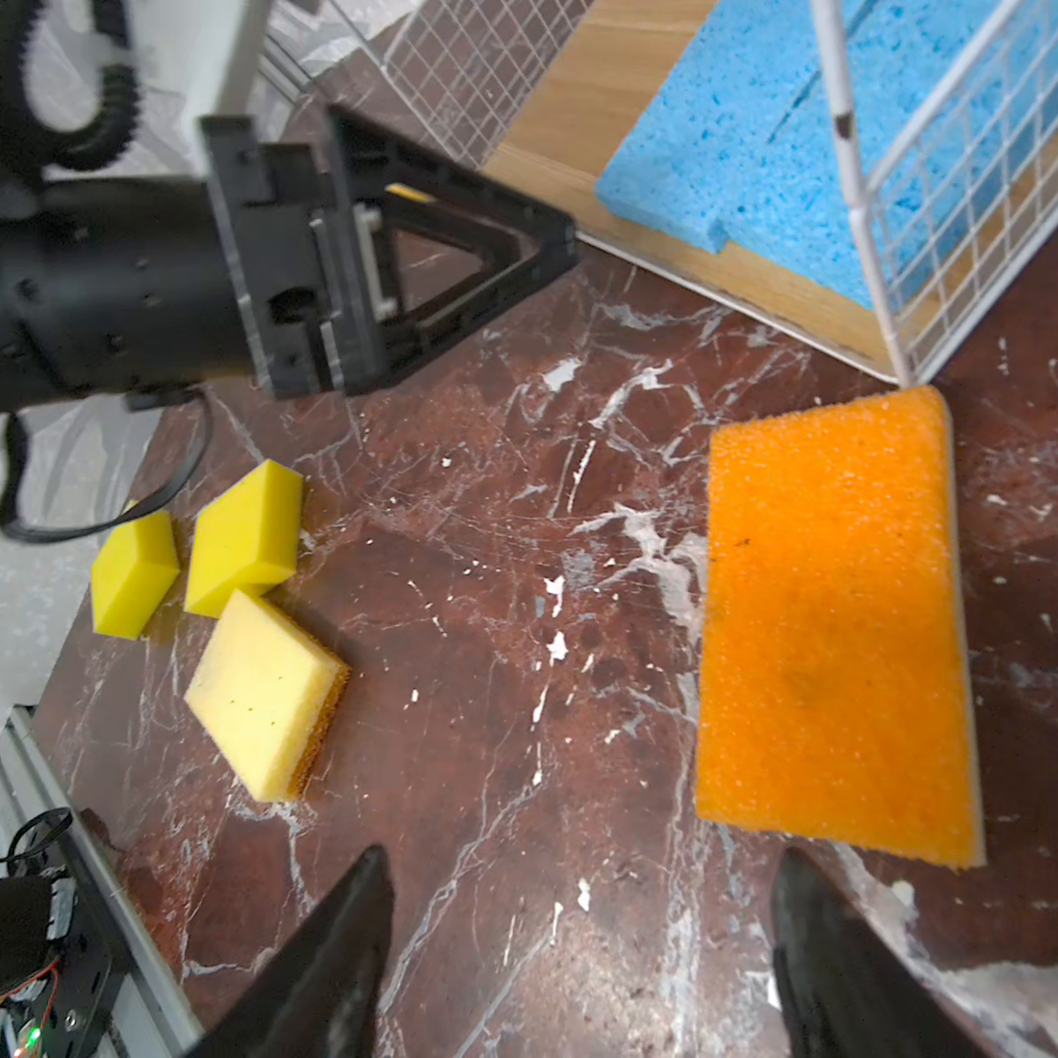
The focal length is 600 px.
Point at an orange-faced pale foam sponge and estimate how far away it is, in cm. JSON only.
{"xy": [839, 747], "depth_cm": 15.7}
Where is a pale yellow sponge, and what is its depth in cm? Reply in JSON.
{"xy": [270, 681], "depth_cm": 31.6}
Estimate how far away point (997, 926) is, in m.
0.143
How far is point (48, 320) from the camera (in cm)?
15.9
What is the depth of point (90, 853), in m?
0.416
